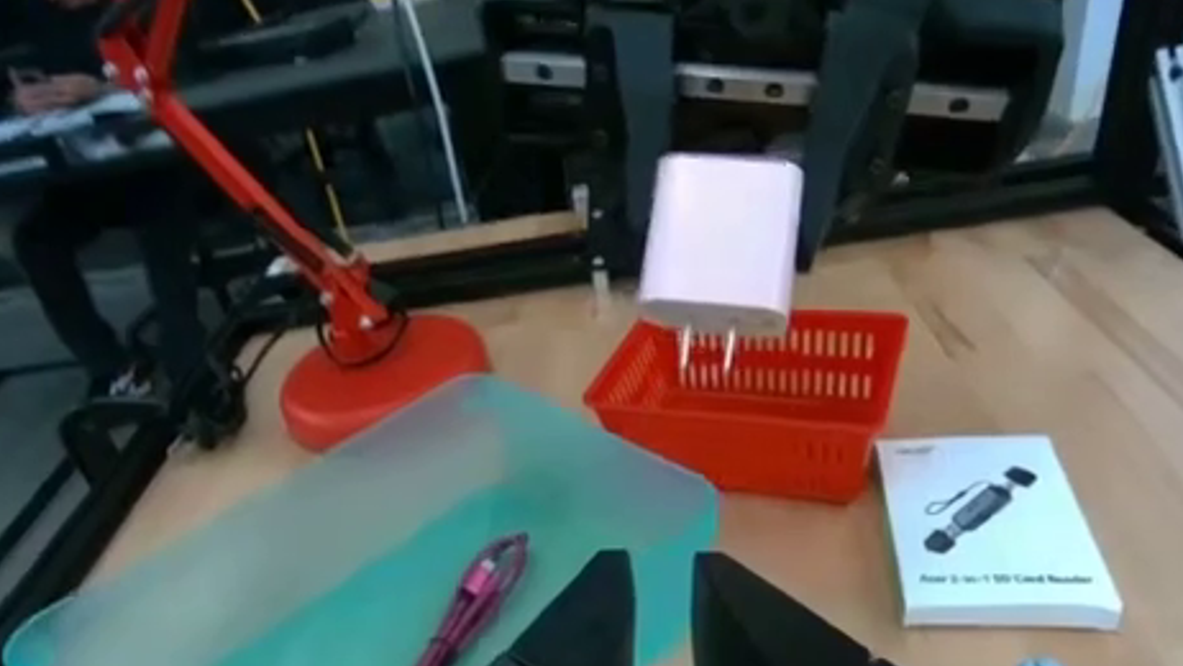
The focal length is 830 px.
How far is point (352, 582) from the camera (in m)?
0.434
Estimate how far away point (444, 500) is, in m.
0.469
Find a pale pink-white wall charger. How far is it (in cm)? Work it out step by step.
Pixel: (723, 239)
Edges: (710, 331), (730, 158)
Size in pixels = √((730 − 710)² + (331 − 158)²) = 174 px
Physical size ≈ 4.8 cm
Distance from the camera = focal length × physical size / size in pixels = 830 × 4.8 / 174 = 22.9 cm
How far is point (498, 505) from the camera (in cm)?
46.6
